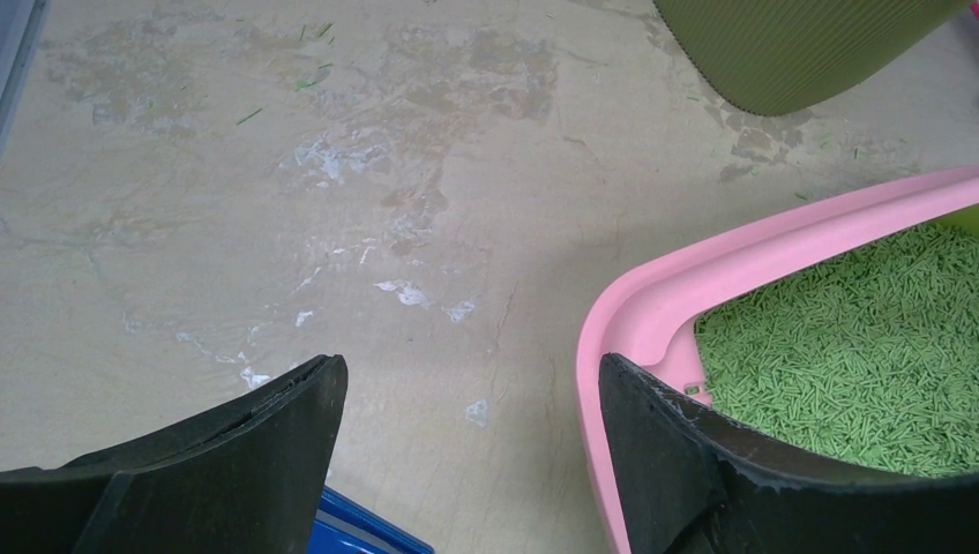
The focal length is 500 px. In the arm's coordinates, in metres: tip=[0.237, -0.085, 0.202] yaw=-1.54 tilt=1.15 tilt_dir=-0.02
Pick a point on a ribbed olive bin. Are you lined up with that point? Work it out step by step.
Ribbed olive bin: pixel (779, 52)
Spot straight below the gripper: (454, 407)
Gap right in the image: about 0.226 m
Gap up in the image: about 0.245 m
Image right, in the arm's axes = (cos(yaw), sin(yaw)) = (cos(-1.54), sin(-1.54)) = (0.031, -1.000)
Image up, in the arm's axes = (-sin(yaw), cos(yaw)) = (1.000, 0.031)
Move = gap right * image right + gap up * image up = 0.226 * (0.031, -1.000) + 0.245 * (1.000, 0.031) = (0.252, -0.218) m
Target = tip + move = (0.237, -0.085) + (0.252, -0.218) = (0.489, -0.303) m
Distance to move = sqrt(0.252^2 + (-0.218)^2) = 0.333 m
Lined up (within 0.02 m)? 0.333 >= 0.02, so no
